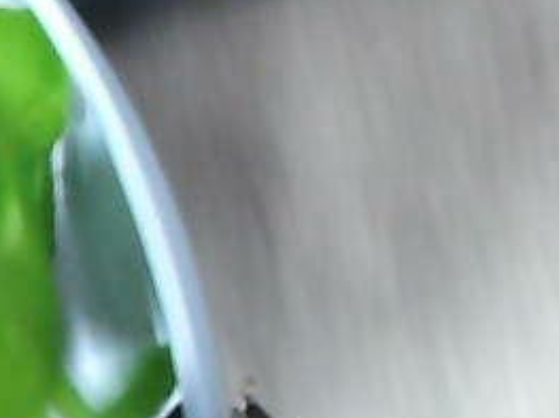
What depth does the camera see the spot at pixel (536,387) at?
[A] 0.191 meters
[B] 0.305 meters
[A]

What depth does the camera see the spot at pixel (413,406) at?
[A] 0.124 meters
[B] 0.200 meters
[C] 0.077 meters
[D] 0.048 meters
[B]

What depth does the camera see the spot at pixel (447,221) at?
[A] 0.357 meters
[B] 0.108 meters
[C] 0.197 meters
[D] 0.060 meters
[C]

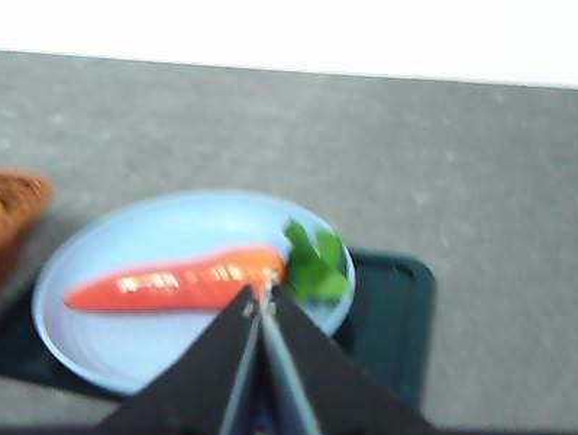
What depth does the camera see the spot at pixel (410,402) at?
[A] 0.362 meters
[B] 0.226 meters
[A]

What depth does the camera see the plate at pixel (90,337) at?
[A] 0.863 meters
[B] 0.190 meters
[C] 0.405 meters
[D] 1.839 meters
[C]

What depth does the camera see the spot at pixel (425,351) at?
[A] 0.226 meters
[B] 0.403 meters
[B]

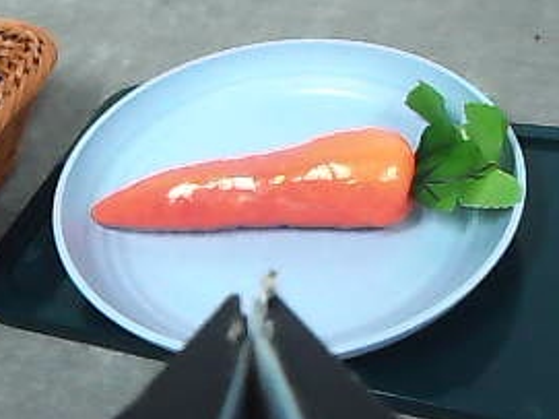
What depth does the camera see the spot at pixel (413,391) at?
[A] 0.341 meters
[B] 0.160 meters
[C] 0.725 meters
[A]

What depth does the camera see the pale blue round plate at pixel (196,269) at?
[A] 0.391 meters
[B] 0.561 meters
[A]

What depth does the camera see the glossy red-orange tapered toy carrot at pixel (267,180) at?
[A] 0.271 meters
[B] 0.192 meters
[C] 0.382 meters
[C]

